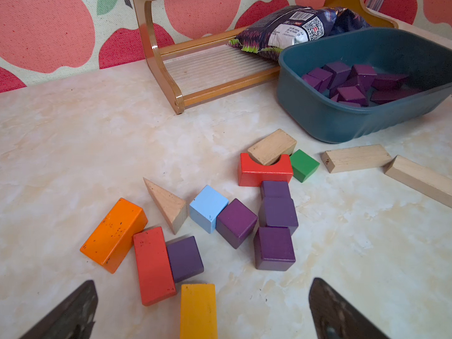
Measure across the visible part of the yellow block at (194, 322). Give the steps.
Real span ~ 2.9 cm
Endpoints: (180, 322), (217, 322)
Span in the image = 217 - 180 = 37 px
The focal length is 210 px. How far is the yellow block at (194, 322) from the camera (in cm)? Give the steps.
Depth = focal length * real span / span in the image = 210 * 2.9 / 37 = 16.5 cm
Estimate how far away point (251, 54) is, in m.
0.459
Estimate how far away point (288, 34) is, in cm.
35.1
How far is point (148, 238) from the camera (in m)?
0.209
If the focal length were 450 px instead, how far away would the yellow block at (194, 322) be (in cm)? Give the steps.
Depth = focal length * real span / span in the image = 450 * 2.9 / 37 = 35.3 cm
